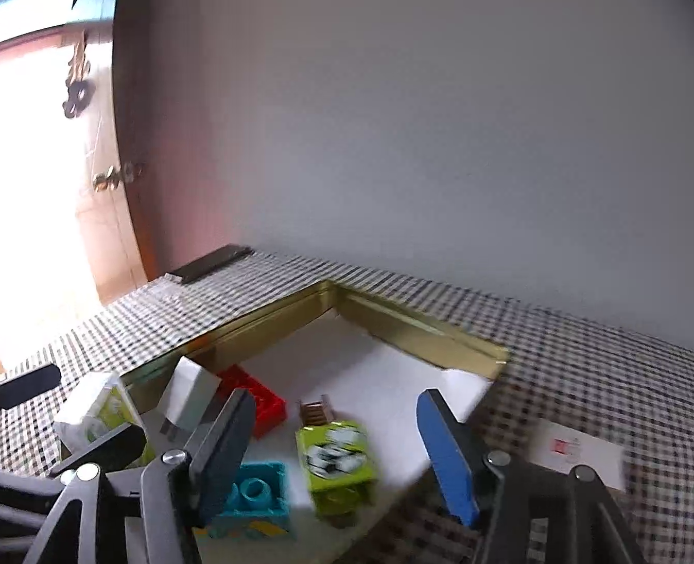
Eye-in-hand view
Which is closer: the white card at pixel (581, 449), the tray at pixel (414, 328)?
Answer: white card
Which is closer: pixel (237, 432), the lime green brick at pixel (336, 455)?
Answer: pixel (237, 432)
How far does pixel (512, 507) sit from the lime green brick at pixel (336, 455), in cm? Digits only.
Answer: 10
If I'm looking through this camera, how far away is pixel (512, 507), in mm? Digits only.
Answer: 50
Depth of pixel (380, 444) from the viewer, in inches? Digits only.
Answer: 7
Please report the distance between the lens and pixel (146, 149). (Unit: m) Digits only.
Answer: 0.70
